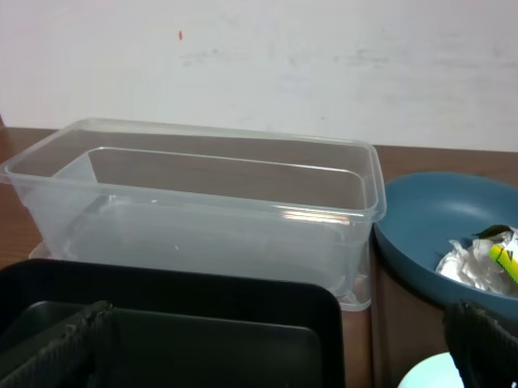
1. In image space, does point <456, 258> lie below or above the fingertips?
Above.
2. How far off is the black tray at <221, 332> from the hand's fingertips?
About 20.7 centimeters.
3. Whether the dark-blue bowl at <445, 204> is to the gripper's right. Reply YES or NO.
YES.
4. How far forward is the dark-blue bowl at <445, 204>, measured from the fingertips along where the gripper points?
About 29.9 centimeters.
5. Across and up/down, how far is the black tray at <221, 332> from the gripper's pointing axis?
Left by 4.7 centimeters, down by 15.1 centimeters.
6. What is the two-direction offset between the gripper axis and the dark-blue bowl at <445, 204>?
Right by 19.6 centimeters, down by 12.3 centimeters.
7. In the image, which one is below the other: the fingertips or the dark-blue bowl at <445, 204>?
The fingertips.
